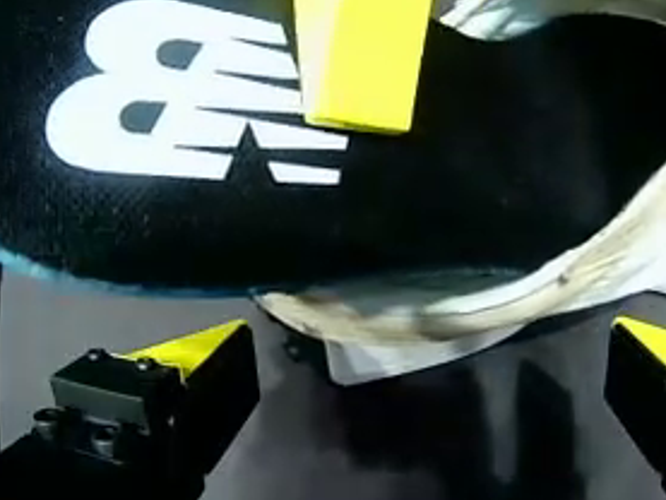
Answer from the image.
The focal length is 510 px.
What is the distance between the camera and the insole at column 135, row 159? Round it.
6 centimetres.
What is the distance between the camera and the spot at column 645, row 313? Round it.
18 centimetres.
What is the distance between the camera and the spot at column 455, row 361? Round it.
20 centimetres.
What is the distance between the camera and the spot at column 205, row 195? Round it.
7 centimetres.
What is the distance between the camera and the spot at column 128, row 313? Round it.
24 centimetres.
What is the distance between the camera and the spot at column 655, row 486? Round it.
16 centimetres.
